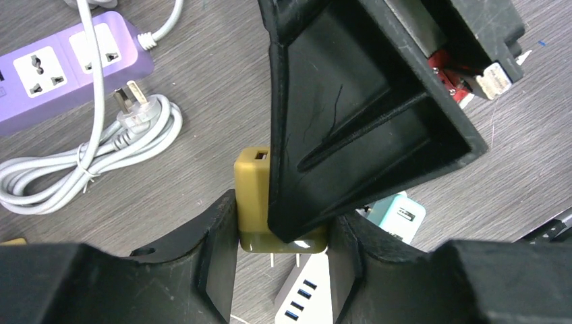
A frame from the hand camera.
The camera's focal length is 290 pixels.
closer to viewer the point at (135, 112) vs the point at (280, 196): the point at (280, 196)
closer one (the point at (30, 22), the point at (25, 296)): the point at (25, 296)
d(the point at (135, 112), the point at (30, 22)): 140 millimetres
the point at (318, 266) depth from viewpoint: 250 millimetres
